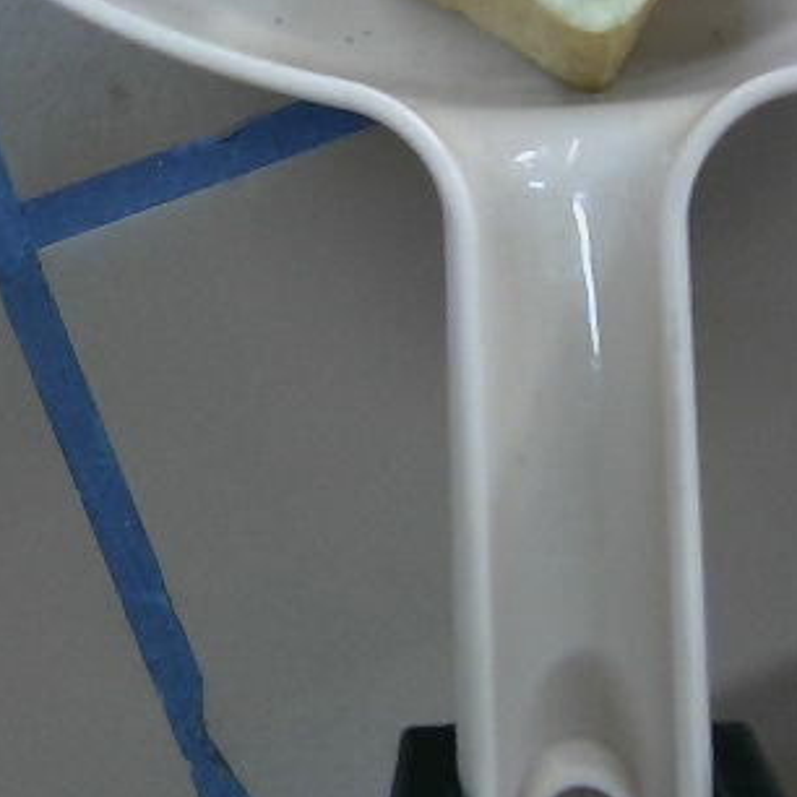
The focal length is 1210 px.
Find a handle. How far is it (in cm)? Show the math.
Pixel: (579, 584)
Endpoints: (457, 552), (700, 547)
Size in the image = √((700 - 457)² + (552 - 547)²) = 243 px
Physical size ≈ 3.1 cm
Depth = focal length × physical size / size in the image = 1210 × 3.1 / 243 = 15.4 cm
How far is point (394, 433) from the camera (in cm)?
26.1
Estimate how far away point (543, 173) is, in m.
0.17
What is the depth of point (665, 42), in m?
0.23
